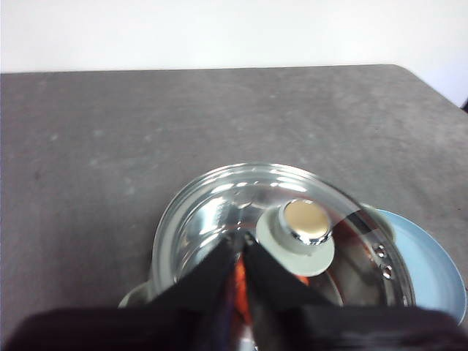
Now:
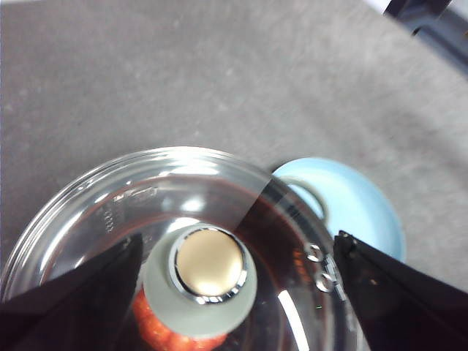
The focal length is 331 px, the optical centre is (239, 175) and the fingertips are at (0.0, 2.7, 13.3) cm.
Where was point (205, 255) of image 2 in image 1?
[302, 215]
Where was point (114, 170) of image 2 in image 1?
[233, 172]
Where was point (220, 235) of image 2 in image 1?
[313, 206]
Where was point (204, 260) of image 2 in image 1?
[301, 218]
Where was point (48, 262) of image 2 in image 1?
[184, 226]
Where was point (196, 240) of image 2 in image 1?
[297, 205]
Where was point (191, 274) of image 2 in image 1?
[292, 224]
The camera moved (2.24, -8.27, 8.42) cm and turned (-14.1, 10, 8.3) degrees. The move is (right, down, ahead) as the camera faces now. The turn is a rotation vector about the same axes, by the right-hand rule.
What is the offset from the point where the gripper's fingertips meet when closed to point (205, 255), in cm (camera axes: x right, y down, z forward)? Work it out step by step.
Same point in image 1: (302, 215)
Lens distortion: small
With the camera's turn undone = (302, 215) rotated by (14.1, -10, -8.3) degrees = (243, 128)
Shift in y = 128 - 255 = -127 px
Pixels from centre = 128 - 175 = -47 px
Depth = (focal length · move down - pixels from centre · move ahead) / shift = (331 · (-8.27) - (-47) · 8.42) / (-127) = (-2737.37 - (-395.74)) / (-127) = -2341.63 / (-127) = 18.4 cm
Right of the camera = (x - centre x) · depth / focal length = (205 - 239) · 18.4 / 331 = -1.9 cm
Down from the camera = (y - centre y) · depth / focal length = (255 - 175) · 18.4 / 331 = 4.4 cm
From the fingertips = (right, down, depth) - fingertips = (-1.9, 4.4, 18.4) - (0.0, 2.7, 13.3) = (-1.9, 1.7, 5.1) cm
Would the fingertips close on that exact spot? no
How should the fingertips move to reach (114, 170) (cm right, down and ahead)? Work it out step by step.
Same point in image 1: (233, 172)
Lens distortion: small
With the camera's turn undone = (233, 172) rotated by (14.1, -10, -8.3) degrees = (167, 93)
Shift in y = 93 - 170 = -77 px
Pixels from centre = 93 - 175 = -82 px
Depth = (focal length · move down - pixels from centre · move ahead) / shift = (331 · (-8.27) - (-82) · 8.42) / (-77) = (-2737.37 - (-690.44)) / (-77) = -2046.93 / (-77) = 26.6 cm
Right of the camera = (x - centre x) · depth / focal length = (114 - 239) · 26.6 / 331 = -10.0 cm
Down from the camera = (y - centre y) · depth / focal length = (170 - 175) · 26.6 / 331 = -0.4 cm
From the fingertips = (right, down, depth) - fingertips = (-10.0, -0.4, 26.6) - (0.0, 2.7, 13.3) = (-10.0, -3.1, 13.3) cm
Would the fingertips close on that exact spot? no
